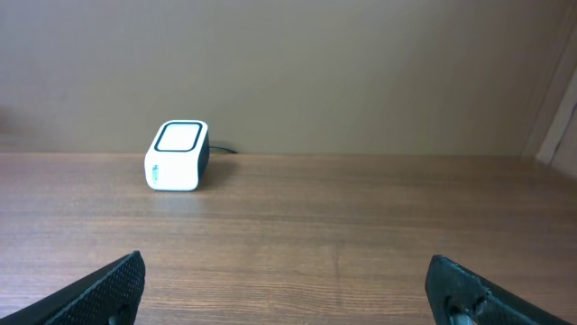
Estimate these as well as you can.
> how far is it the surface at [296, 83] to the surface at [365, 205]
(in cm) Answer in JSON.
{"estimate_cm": 27.4}
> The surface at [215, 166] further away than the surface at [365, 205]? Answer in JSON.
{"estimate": true}
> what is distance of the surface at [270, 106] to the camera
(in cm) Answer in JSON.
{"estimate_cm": 60.1}
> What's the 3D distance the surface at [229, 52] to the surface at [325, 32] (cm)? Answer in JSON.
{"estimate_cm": 18.5}
